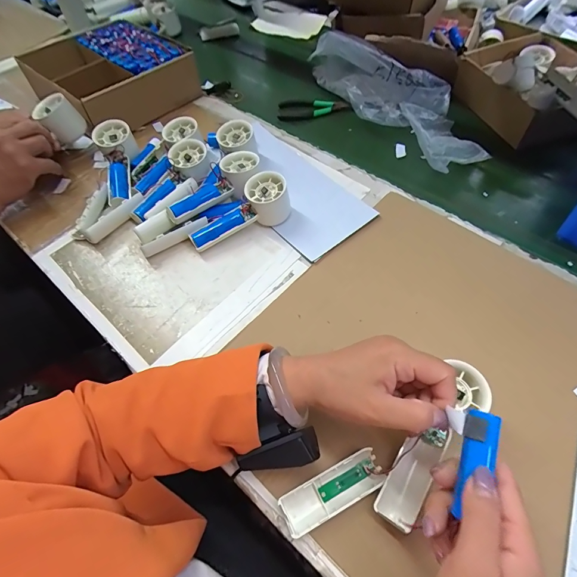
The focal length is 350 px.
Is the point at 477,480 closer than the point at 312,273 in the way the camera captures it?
Yes

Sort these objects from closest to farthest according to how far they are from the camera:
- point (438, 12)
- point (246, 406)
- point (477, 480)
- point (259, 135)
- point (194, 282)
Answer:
point (477, 480) < point (246, 406) < point (194, 282) < point (259, 135) < point (438, 12)

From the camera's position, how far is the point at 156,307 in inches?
17.22

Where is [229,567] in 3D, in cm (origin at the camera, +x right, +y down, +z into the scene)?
(-5.7, 27.3, 34.1)

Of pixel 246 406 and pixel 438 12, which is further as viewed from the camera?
pixel 438 12

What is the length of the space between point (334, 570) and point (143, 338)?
0.987 ft

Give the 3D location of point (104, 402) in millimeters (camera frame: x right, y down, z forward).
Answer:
(-163, 100, 307)

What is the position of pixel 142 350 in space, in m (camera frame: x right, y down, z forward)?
(-0.170, 0.072, 0.404)

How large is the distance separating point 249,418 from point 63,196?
0.481 meters

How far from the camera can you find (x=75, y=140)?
561 millimetres

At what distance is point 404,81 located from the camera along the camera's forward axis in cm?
61.1

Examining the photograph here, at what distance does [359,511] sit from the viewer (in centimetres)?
31.2

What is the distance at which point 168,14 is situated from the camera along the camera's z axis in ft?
2.763

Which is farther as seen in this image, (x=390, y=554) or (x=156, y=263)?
(x=156, y=263)

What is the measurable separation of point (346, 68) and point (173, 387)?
662 mm

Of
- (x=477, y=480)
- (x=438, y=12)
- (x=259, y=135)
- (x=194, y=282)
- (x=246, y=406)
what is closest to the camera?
(x=477, y=480)

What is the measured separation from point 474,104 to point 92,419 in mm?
793

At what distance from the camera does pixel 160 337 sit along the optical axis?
414 millimetres

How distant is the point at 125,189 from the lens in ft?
1.759

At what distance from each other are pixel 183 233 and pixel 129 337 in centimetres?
15.5

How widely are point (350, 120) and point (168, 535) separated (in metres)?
0.706

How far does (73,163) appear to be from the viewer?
578 mm

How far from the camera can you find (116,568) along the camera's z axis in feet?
0.722
